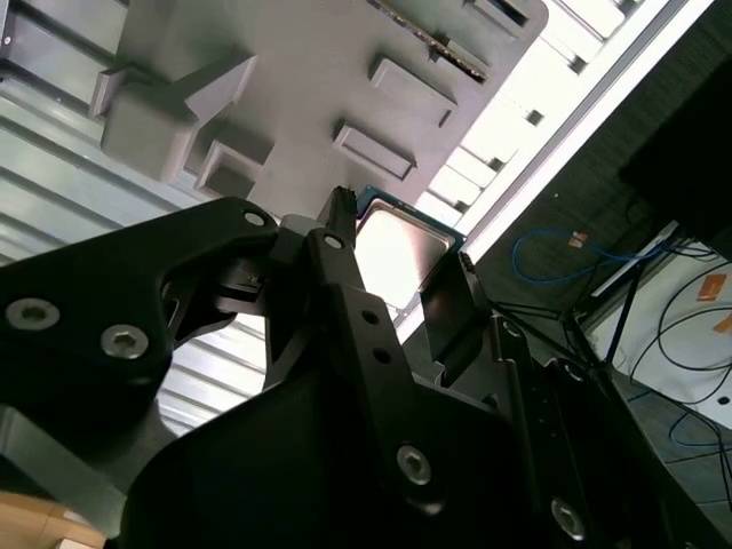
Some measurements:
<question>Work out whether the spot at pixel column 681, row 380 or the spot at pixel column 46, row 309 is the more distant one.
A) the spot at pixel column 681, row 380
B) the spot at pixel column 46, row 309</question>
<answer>A)</answer>
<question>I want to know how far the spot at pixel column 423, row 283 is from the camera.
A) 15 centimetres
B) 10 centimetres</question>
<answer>A)</answer>
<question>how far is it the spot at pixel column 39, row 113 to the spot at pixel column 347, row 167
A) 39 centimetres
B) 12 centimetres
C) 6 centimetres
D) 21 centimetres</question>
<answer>D)</answer>
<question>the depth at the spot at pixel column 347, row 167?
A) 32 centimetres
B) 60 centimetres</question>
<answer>A)</answer>
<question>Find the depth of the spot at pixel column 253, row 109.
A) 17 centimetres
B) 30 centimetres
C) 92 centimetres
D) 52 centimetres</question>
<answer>B)</answer>
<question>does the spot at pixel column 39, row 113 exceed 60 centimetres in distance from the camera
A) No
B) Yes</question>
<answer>A)</answer>
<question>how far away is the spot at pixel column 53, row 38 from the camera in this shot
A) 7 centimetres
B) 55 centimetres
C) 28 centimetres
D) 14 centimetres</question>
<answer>C)</answer>
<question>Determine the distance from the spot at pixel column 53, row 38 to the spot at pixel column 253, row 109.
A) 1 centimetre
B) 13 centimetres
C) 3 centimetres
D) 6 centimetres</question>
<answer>B)</answer>
